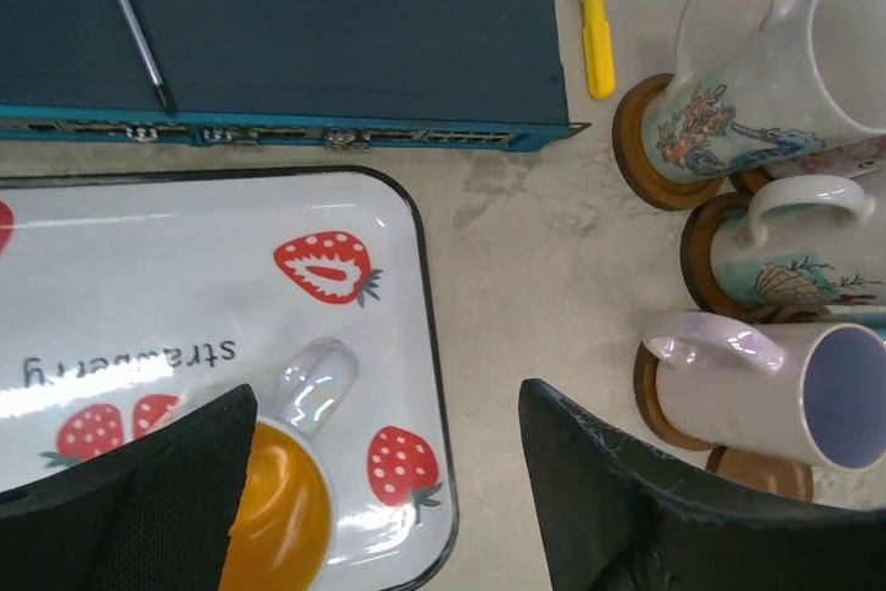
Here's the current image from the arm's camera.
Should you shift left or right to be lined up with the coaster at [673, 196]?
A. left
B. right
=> B
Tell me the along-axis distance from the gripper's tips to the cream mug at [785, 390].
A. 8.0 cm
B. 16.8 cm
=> A
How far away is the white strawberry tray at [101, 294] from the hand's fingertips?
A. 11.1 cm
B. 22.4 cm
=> B
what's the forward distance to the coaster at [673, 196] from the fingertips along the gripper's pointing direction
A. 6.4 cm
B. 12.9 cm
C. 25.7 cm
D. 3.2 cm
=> C
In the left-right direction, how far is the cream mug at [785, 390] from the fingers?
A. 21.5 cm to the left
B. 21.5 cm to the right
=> B
